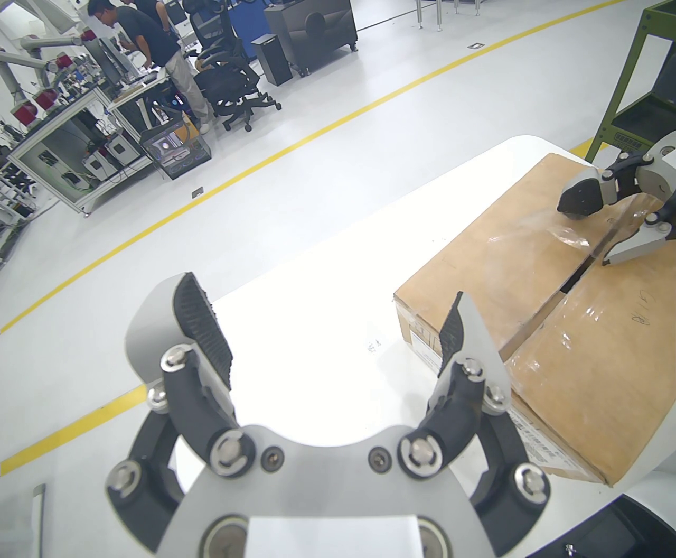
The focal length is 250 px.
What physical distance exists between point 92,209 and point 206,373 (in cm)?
393.6

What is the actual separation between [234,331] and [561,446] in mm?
529

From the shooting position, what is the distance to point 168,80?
7.802 ft

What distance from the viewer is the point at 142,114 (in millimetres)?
2343

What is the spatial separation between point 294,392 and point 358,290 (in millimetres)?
222

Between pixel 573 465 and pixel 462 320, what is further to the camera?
pixel 573 465

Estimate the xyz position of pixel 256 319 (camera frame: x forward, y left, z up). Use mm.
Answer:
(540, 155, -80)

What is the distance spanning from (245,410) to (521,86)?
2.579 meters

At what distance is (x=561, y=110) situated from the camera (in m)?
1.470

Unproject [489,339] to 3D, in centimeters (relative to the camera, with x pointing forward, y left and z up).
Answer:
(9.5, -6.1, -2.2)

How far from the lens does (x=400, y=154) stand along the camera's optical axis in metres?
1.687

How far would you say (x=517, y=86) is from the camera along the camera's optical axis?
1.702 metres

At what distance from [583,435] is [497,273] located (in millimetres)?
162

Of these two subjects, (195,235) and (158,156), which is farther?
(158,156)

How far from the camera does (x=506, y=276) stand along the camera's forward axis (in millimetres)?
269

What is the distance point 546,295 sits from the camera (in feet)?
0.790

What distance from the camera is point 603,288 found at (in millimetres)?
223

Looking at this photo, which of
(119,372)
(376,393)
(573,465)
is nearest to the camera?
(573,465)

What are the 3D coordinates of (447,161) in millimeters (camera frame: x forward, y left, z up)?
(1523, -726, 738)

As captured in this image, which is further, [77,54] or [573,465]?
[77,54]

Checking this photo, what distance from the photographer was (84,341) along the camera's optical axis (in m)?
1.622

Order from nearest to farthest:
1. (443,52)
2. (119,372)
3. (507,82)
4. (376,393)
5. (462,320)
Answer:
(462,320) < (376,393) < (119,372) < (507,82) < (443,52)

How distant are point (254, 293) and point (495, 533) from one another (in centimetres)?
56.5
